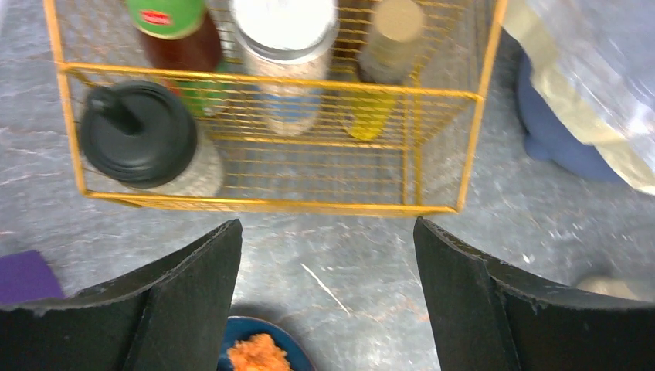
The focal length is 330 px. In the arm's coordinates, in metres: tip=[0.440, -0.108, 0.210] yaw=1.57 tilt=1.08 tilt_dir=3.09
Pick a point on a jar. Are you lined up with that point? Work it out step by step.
Jar: at (144, 143)
Spot straight below the gripper: (310, 244)
Offset right in the image ≈ -0.102 m
Offset up in the image ≈ 0.051 m
Image right, in the arm's axes = (cos(yaw), sin(yaw)) = (cos(1.57), sin(1.57)) = (0.001, 1.000)
Image up, in the arm's axes = (-sin(yaw), cos(yaw)) = (-1.000, 0.001)
Move = offset right · image right + offset up · image up = -0.102 · (0.001, 1.000) + 0.051 · (-1.000, 0.001) = (-0.051, -0.102) m
New position = tip + move = (0.440, -0.108) + (-0.051, -0.102) = (0.389, -0.210) m
Length of the move = √((-0.051)² + (-0.102)²) = 0.114 m
Lined up (within 0.02 m)? 0.114 ≥ 0.02, so no
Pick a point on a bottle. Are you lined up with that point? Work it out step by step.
Bottle: at (174, 22)
Spot straight below the gripper: (310, 244)
Offset right in the image ≈ -0.083 m
Offset up in the image ≈ 0.113 m
Image right, in the arm's axes = (cos(yaw), sin(yaw)) = (cos(1.57), sin(1.57)) = (0.001, 1.000)
Image up, in the arm's axes = (-sin(yaw), cos(yaw)) = (-1.000, 0.001)
Move = offset right · image right + offset up · image up = -0.083 · (0.001, 1.000) + 0.113 · (-1.000, 0.001) = (-0.113, -0.083) m
New position = tip + move = (0.440, -0.108) + (-0.113, -0.083) = (0.327, -0.191) m
Length of the move = √((-0.113)² + (-0.083)²) = 0.140 m
Lined up (within 0.02 m)? 0.140 ≥ 0.02, so no
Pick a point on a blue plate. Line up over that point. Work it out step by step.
Blue plate: at (244, 326)
Spot straight below the gripper: (310, 244)
Offset right in the image ≈ -0.058 m
Offset up in the image ≈ -0.073 m
Image right, in the arm's axes = (cos(yaw), sin(yaw)) = (cos(1.57), sin(1.57)) = (0.001, 1.000)
Image up, in the arm's axes = (-sin(yaw), cos(yaw)) = (-1.000, 0.001)
Move = offset right · image right + offset up · image up = -0.058 · (0.001, 1.000) + (-0.073) · (-1.000, 0.001) = (0.073, -0.058) m
New position = tip + move = (0.440, -0.108) + (0.073, -0.058) = (0.513, -0.166) m
Length of the move = √(0.073² + (-0.058)²) = 0.093 m
Lined up already (within 0.02 m)? 0.093 ≥ 0.02, so no
